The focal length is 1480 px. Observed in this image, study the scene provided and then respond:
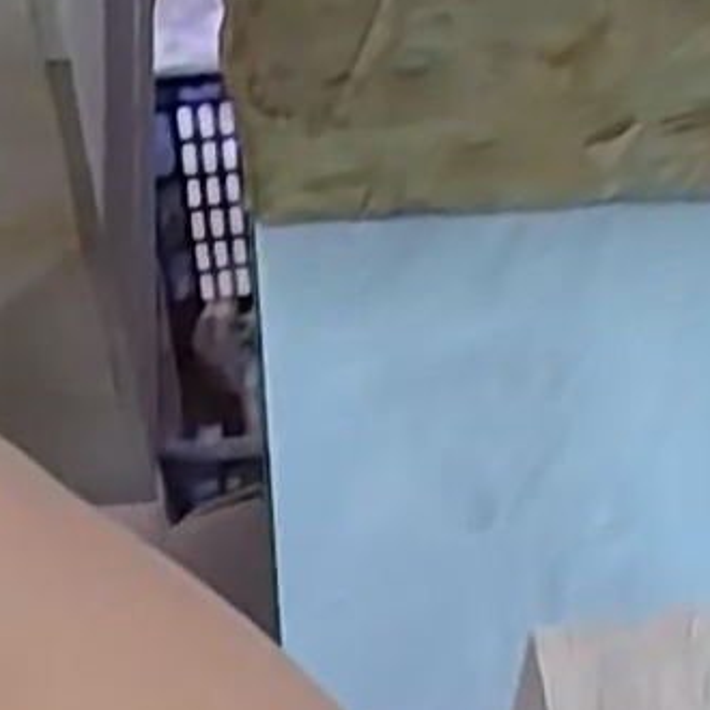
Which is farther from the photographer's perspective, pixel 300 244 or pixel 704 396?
pixel 300 244

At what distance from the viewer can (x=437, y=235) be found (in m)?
0.466

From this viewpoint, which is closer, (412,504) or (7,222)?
(412,504)

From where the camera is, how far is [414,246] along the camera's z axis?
0.464 meters

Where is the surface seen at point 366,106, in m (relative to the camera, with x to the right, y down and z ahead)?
(0.003, -0.070, 0.428)

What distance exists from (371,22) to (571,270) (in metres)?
0.102

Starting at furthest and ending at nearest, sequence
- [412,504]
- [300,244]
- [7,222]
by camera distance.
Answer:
1. [7,222]
2. [300,244]
3. [412,504]

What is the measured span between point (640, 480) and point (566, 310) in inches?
2.40

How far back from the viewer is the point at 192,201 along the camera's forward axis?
1235mm

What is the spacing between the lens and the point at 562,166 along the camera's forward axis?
1.493 ft

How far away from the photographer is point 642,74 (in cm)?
42.6

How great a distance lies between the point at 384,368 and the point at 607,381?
0.211 ft

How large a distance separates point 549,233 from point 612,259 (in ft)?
0.072

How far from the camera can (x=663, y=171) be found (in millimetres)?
460

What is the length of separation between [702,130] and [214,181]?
81.1 cm

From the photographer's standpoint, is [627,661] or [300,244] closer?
[627,661]

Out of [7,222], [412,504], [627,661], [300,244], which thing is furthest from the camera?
[7,222]

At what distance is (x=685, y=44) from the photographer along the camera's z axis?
16.47 inches

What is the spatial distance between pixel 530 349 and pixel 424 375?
0.033 metres

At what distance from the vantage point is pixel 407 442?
416 mm

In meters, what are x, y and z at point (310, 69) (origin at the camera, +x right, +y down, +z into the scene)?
(-0.012, -0.077, 0.411)

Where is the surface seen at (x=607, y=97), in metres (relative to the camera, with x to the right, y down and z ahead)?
(0.072, -0.073, 0.432)

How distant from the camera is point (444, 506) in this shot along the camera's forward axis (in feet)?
1.331
